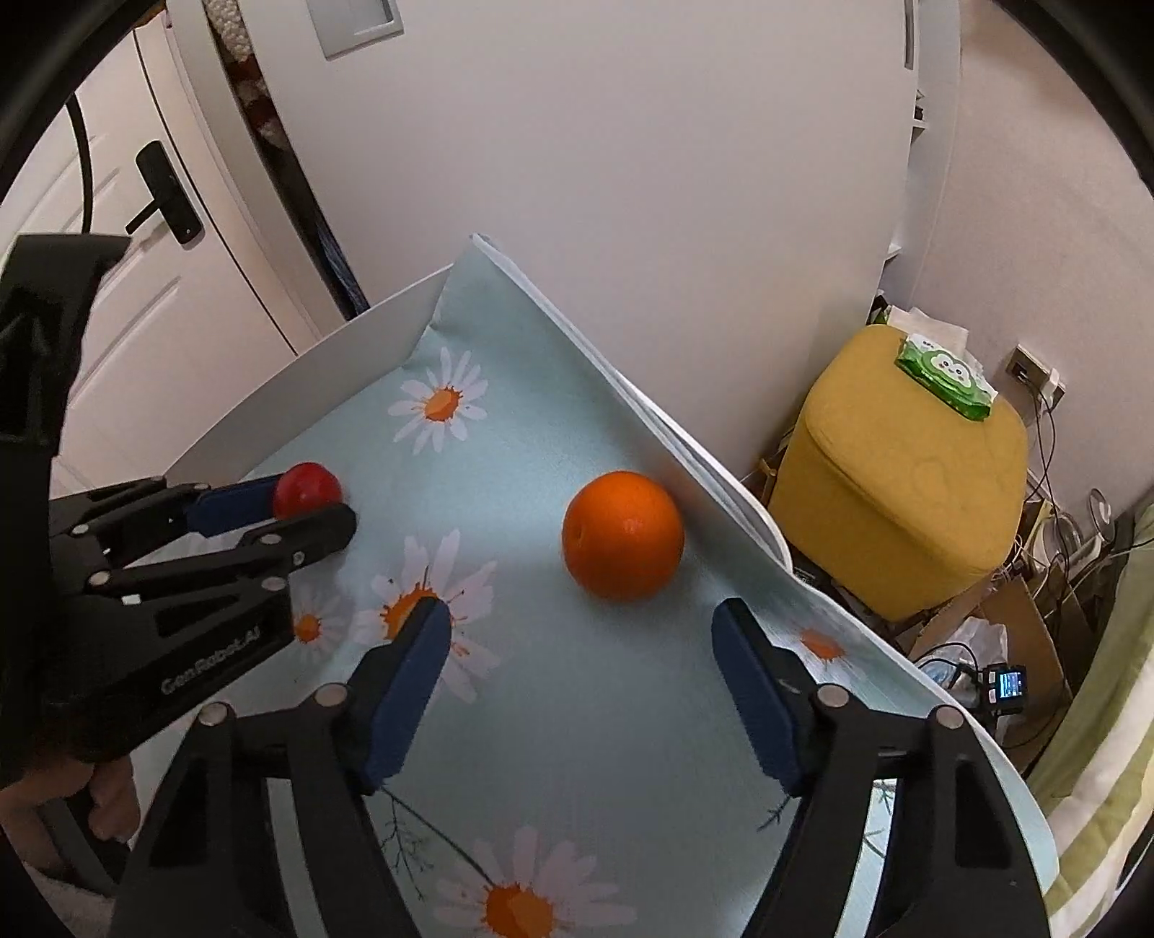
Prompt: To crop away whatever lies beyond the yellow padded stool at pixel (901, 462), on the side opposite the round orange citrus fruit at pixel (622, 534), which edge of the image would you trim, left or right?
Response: right

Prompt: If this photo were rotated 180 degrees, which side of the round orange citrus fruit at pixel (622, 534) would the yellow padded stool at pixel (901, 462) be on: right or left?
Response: left

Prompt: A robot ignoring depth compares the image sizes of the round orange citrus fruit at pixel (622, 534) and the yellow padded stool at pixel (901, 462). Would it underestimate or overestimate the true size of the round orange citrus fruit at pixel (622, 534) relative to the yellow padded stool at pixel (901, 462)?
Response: overestimate

